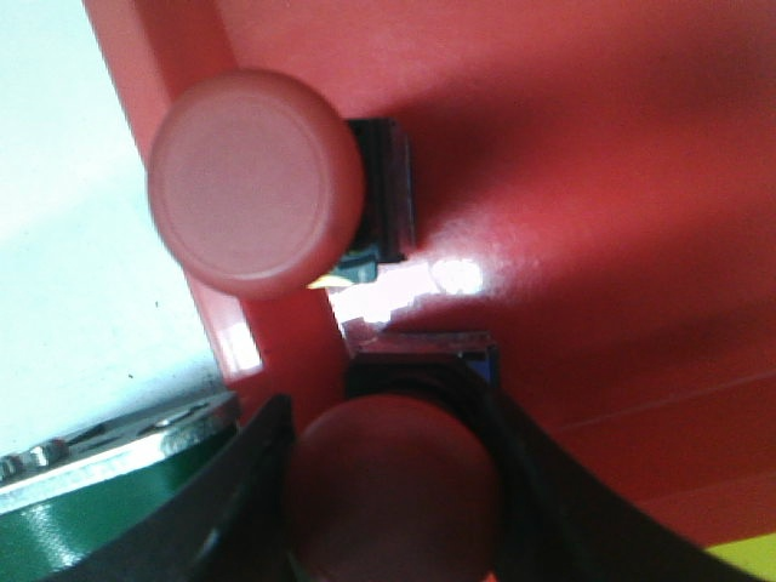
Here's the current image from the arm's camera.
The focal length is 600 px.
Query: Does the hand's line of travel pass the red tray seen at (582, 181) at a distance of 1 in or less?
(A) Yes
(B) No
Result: (B)
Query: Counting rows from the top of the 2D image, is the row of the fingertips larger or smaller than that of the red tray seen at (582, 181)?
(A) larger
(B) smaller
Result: (A)
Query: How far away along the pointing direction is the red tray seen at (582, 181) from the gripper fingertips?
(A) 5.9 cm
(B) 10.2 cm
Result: (A)
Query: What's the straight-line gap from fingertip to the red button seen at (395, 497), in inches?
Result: 1.1 in.
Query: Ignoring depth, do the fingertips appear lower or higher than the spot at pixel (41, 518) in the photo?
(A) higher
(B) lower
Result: (A)
